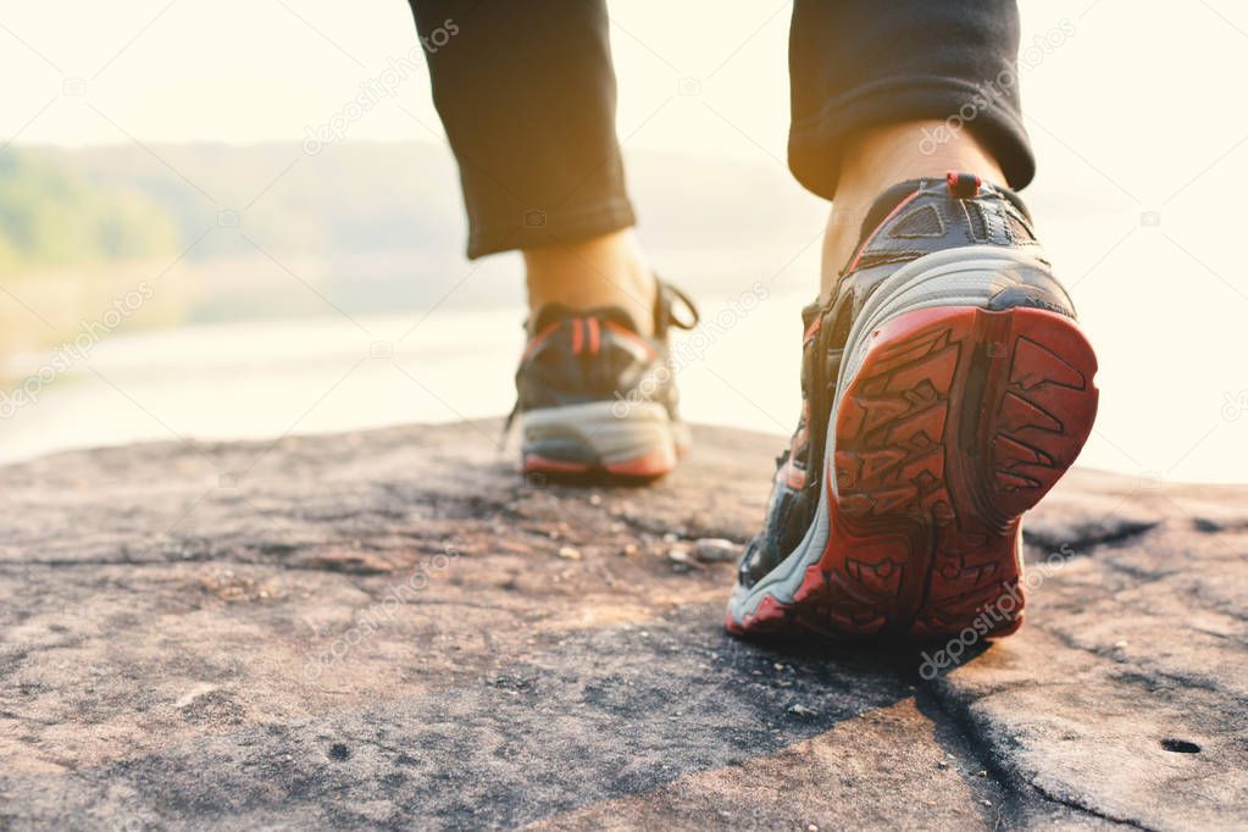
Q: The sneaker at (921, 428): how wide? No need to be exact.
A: 11 centimetres
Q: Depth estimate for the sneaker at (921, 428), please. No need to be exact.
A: 60 centimetres
